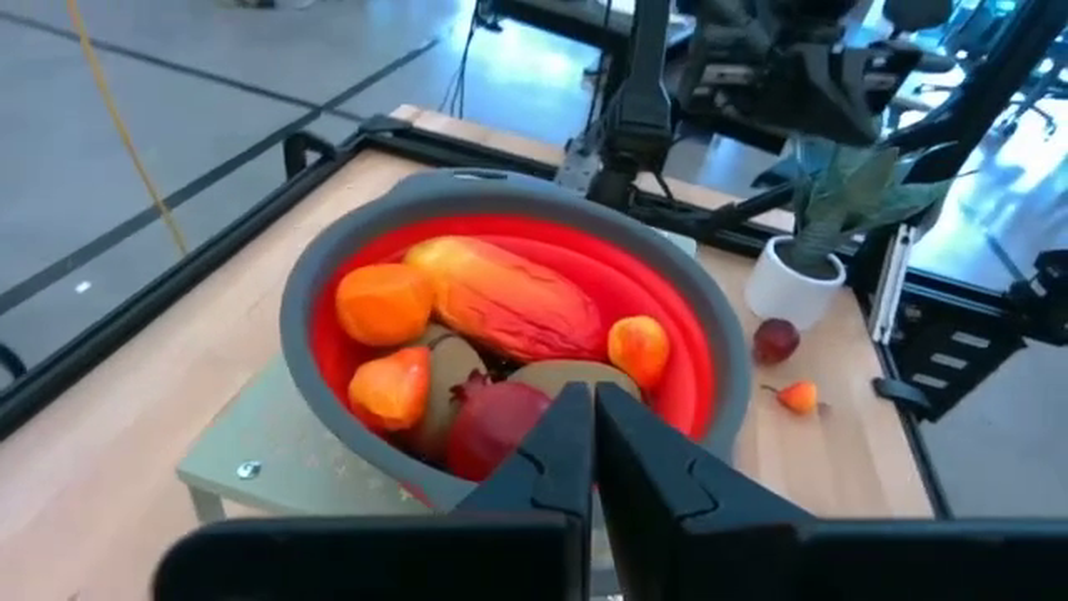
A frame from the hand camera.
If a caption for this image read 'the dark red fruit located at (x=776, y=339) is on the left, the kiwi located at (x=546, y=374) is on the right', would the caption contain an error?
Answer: yes
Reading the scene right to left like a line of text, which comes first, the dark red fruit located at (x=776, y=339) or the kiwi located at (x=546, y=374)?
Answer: the dark red fruit
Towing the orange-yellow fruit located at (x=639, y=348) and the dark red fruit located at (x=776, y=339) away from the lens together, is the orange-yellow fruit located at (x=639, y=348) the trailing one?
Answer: yes
